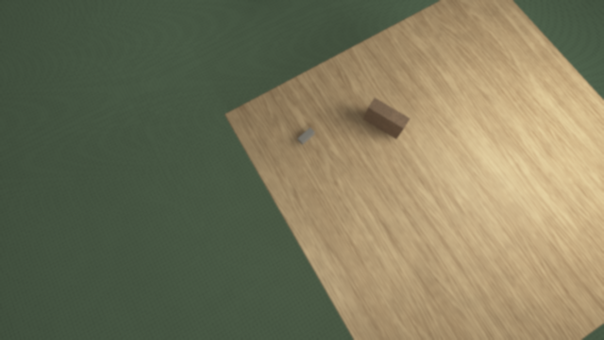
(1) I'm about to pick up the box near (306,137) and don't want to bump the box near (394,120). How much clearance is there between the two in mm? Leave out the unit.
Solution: 161
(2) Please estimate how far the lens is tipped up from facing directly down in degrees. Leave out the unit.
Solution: 16
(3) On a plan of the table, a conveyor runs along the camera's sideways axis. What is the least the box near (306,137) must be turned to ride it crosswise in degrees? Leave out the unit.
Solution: 50
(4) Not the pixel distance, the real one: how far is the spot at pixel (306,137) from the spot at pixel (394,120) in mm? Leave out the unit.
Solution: 265
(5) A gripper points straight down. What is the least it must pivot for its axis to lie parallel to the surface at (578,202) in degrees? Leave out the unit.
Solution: 90
